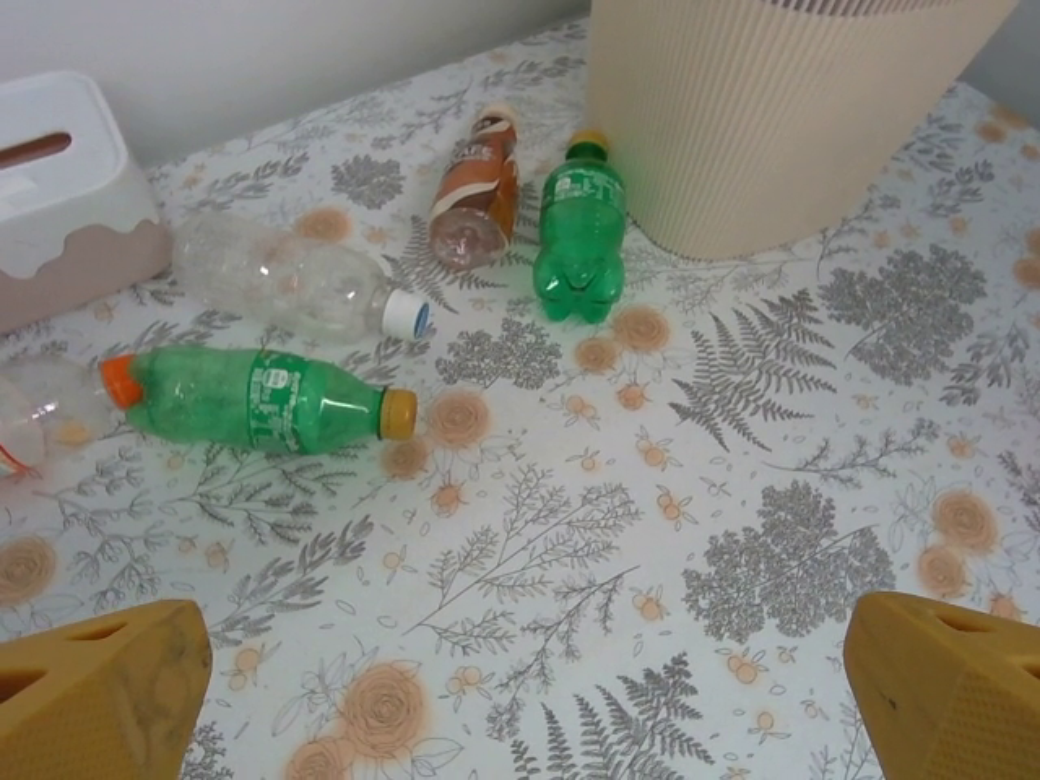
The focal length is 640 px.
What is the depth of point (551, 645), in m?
0.350
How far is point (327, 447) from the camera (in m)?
0.374
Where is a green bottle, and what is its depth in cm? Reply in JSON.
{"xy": [579, 268], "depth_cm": 40.9}
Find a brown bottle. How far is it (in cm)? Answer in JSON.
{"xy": [475, 203], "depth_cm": 42.3}
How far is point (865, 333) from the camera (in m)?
0.466
